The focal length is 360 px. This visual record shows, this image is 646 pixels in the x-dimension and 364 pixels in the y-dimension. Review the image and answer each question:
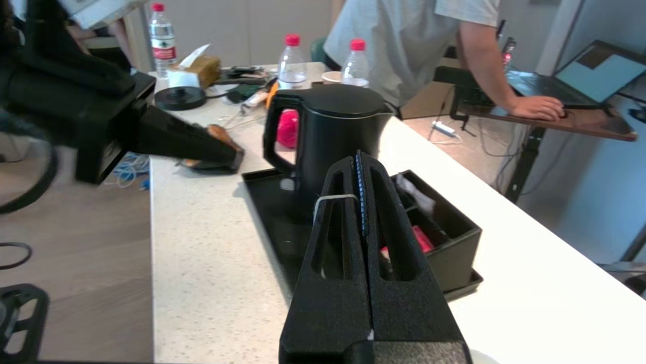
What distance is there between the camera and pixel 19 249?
161.1cm

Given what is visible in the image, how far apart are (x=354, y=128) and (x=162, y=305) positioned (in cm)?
33.4

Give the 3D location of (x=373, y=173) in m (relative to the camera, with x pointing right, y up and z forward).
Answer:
(0.017, 0.003, 0.117)

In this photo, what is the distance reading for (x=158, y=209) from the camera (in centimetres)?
59.3

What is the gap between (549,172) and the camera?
5.188ft

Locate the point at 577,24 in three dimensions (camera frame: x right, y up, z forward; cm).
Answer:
(106.6, 65.7, 144.1)

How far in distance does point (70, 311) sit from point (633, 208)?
7.130 feet

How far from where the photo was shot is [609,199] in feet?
4.508

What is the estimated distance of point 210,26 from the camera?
6.387ft

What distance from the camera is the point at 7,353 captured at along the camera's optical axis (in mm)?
429

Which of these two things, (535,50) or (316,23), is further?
(535,50)

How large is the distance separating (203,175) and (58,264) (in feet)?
4.329

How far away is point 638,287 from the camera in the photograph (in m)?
1.173

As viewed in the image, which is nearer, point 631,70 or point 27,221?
point 631,70

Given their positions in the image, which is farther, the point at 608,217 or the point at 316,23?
the point at 316,23

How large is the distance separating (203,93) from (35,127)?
2.555 feet

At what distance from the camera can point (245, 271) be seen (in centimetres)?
48.5

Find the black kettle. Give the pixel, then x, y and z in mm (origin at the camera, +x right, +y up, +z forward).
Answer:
(331, 142), at (14, 56, 501)
